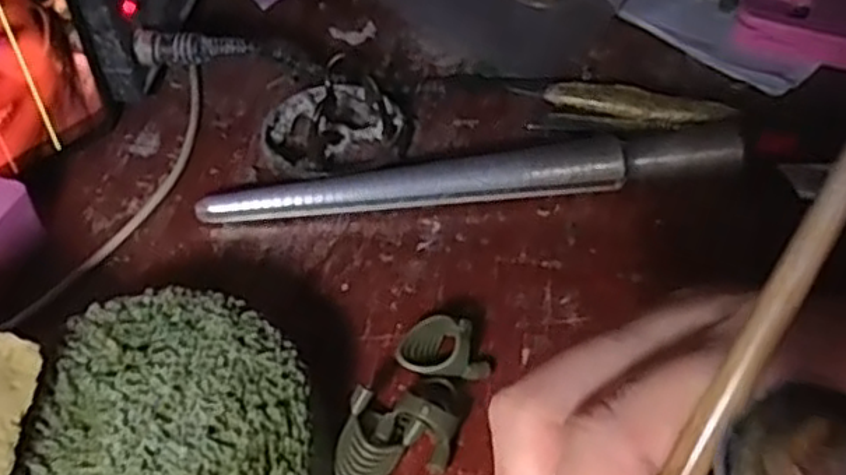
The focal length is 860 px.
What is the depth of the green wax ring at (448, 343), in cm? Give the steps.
Edges: (396, 362), (489, 362)
True size ≈ 3.5 cm
Apparent size = 489 - 396 = 93 px
Depth = focal length × true size / apparent size = 860 × 3.5 / 93 = 32.4 cm
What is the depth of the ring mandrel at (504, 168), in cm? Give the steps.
Edges: (196, 206), (746, 150)
True size ≈ 24.9 cm
Apparent size = √((746 - 196)² + (206 - 150)²) = 553 px
Depth = focal length × true size / apparent size = 860 × 24.9 / 553 = 38.7 cm
